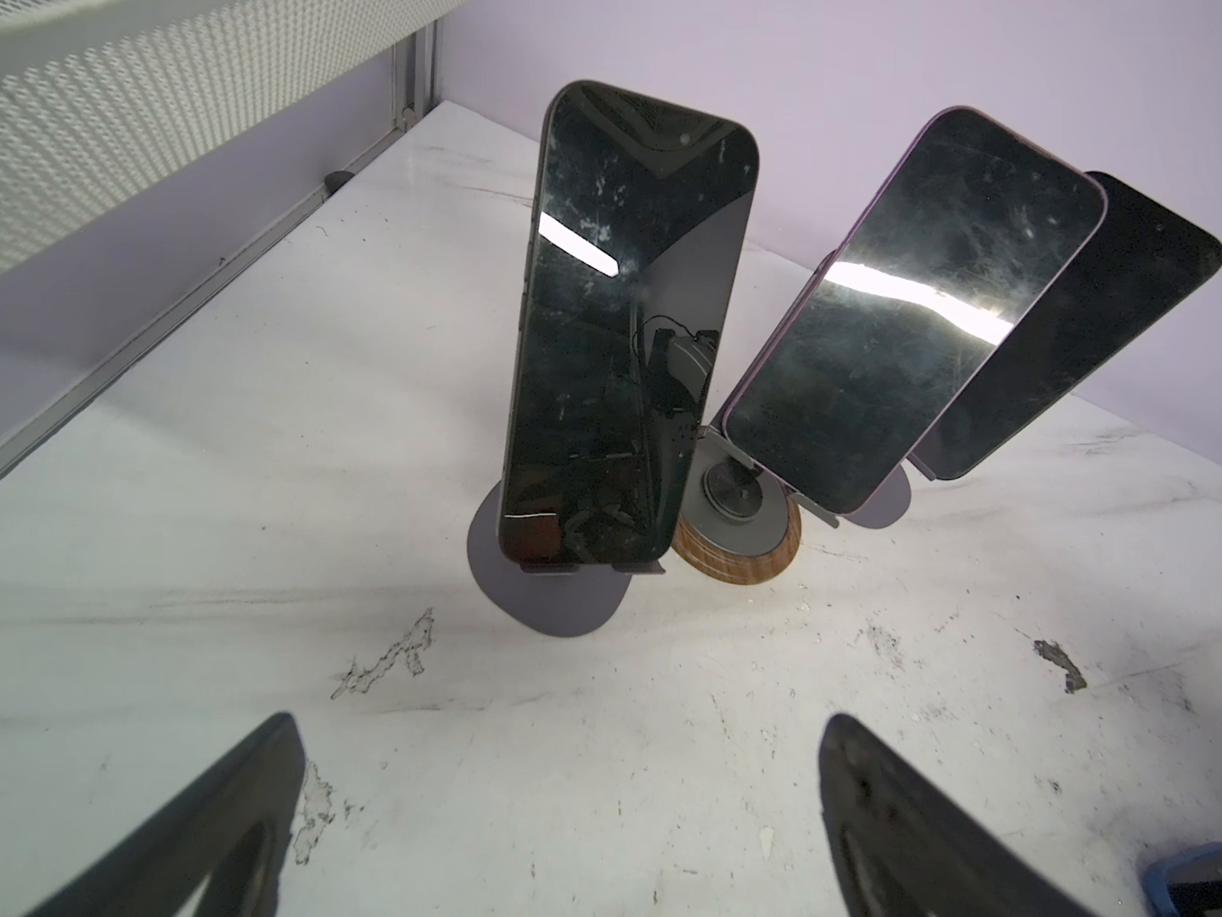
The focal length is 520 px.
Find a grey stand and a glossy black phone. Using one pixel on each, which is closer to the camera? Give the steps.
Grey stand: pixel (566, 606), depth: about 24.5 cm
Glossy black phone: pixel (648, 170), depth: about 15.7 cm
Compare the depths: 15.7 < 24.5
Answer: glossy black phone
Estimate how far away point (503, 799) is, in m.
0.20
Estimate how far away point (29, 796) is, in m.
0.17
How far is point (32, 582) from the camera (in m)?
0.20
